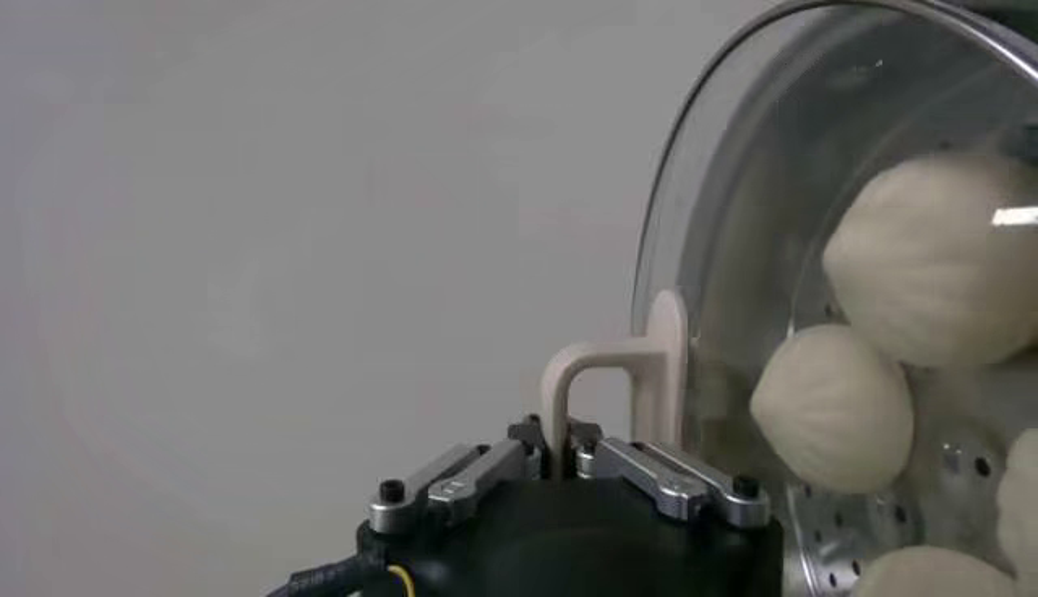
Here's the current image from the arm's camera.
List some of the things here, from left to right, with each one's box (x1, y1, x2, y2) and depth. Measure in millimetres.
white steamed bun: [751, 324, 913, 493]; 229 mm
white steamed bun: [822, 154, 1038, 367]; 190 mm

